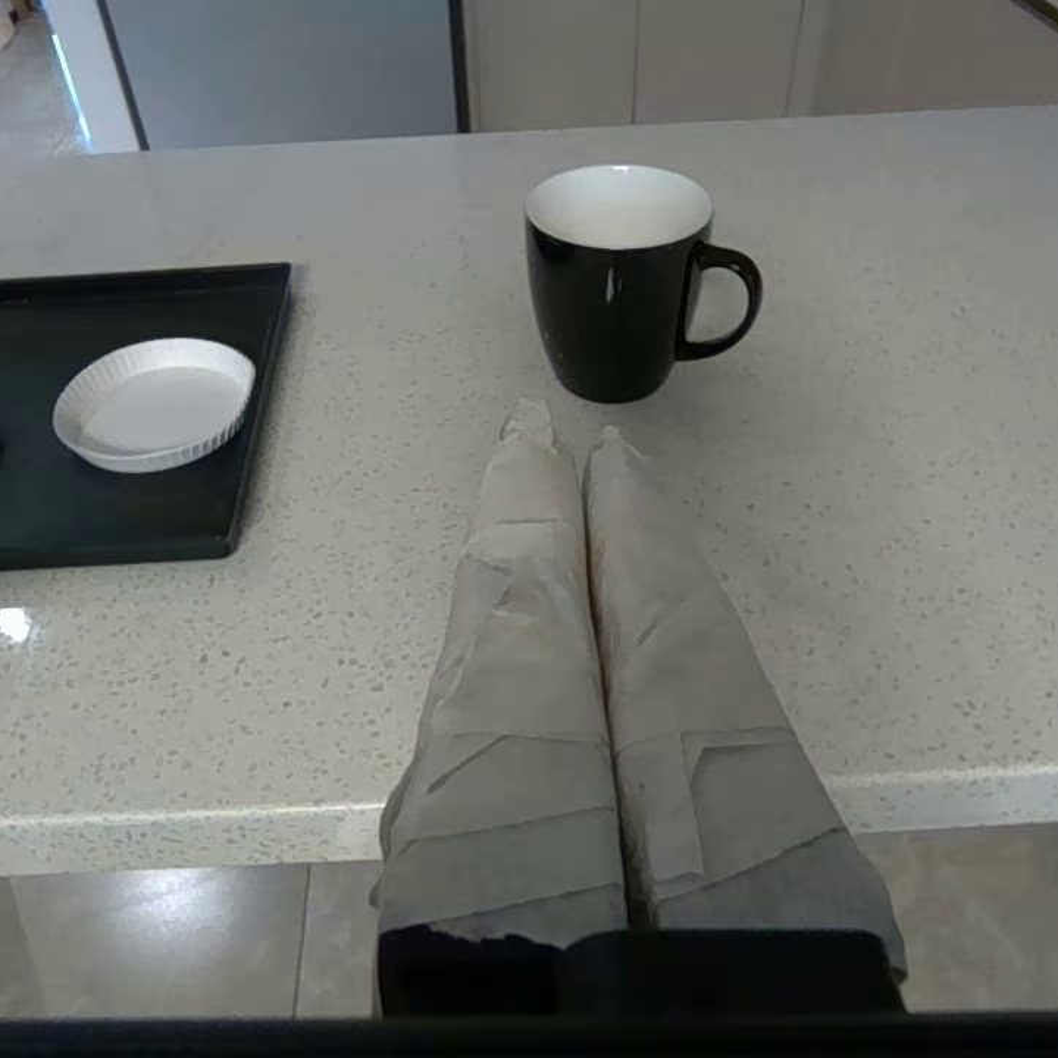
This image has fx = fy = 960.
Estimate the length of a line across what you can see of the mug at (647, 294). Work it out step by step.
True span ≈ 10.9 cm
Edges: (615, 165), (668, 378)
Span in pixels = √((668 - 615)² + (378 - 165)²) = 219 px
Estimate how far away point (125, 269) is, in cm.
59.2
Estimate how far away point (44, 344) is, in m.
0.535
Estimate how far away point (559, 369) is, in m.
0.486
